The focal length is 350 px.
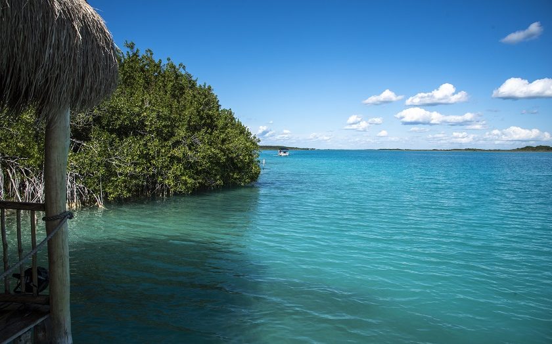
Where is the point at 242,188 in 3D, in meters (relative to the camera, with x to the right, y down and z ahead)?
(-2.76, 1.39, 29.20)

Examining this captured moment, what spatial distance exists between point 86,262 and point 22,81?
265 inches

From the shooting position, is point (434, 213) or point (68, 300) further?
point (434, 213)

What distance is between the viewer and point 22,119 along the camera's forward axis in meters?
13.5

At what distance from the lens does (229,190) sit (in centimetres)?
2747

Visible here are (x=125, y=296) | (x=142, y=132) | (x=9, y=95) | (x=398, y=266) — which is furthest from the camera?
(x=142, y=132)

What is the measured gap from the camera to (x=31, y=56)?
4.20 meters

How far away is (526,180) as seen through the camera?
41.9 metres

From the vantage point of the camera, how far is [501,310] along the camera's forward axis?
754 cm

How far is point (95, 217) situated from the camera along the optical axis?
15336 mm

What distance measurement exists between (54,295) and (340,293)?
5784 millimetres

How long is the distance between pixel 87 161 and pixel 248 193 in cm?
1280

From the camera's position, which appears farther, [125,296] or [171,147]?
[171,147]

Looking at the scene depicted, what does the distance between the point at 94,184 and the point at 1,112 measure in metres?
12.3

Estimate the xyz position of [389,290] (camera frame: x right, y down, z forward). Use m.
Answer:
(2.72, 2.84, 8.42)

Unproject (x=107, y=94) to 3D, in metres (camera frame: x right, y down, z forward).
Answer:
(-2.53, -1.16, 5.28)

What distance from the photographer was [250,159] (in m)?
28.2

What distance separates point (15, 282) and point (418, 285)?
9.62 meters

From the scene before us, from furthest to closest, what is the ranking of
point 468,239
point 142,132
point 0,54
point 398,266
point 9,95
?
point 142,132 → point 468,239 → point 398,266 → point 9,95 → point 0,54

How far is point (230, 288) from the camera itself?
821 centimetres

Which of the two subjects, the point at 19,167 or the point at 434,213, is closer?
the point at 19,167

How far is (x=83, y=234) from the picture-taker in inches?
494

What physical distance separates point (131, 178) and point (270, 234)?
8314 mm
